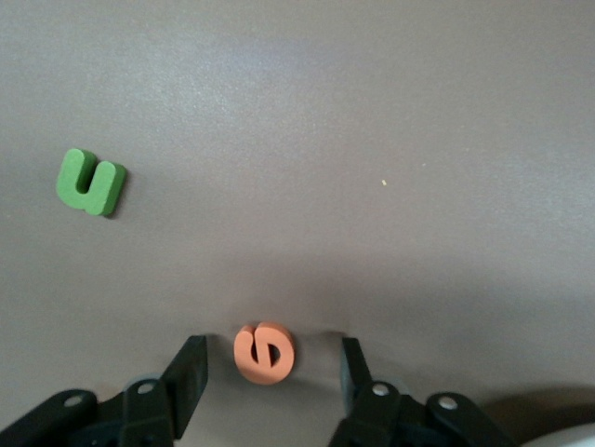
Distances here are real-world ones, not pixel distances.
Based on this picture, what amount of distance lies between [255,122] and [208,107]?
0.069 feet

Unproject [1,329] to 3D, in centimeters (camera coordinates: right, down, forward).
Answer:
(-13.8, 4.8, 16.5)

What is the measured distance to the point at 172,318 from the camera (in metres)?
0.161

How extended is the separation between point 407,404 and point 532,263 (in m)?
0.085

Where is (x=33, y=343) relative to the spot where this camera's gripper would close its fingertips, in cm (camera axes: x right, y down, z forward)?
(-11.3, -0.5, 0.1)

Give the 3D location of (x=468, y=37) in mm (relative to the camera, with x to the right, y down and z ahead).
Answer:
(69, -77, 147)

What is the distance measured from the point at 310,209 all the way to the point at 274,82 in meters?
0.056

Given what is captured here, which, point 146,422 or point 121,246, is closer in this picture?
point 146,422

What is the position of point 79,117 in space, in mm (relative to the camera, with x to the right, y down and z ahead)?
(-97, -47, 157)

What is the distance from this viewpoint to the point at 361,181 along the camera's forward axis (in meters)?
0.153

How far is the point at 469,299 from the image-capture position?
154mm

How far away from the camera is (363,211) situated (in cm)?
15.3

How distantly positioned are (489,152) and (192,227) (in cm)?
13.0

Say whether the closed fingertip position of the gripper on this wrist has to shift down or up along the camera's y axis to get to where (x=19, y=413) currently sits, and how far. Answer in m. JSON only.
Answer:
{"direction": "down", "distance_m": 0.029}

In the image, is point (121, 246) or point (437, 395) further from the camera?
point (121, 246)

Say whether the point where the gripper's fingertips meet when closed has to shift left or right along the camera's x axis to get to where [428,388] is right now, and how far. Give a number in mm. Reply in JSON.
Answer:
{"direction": "right", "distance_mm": 67}

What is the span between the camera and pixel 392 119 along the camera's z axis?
0.493ft

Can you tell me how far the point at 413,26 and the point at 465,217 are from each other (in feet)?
0.270

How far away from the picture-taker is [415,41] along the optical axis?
14.8 cm

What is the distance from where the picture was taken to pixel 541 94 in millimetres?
147

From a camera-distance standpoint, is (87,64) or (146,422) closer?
(146,422)

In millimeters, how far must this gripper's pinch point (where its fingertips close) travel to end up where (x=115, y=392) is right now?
76

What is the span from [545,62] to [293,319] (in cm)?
15.0

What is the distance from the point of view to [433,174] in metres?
0.151

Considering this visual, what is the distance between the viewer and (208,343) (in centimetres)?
16.1
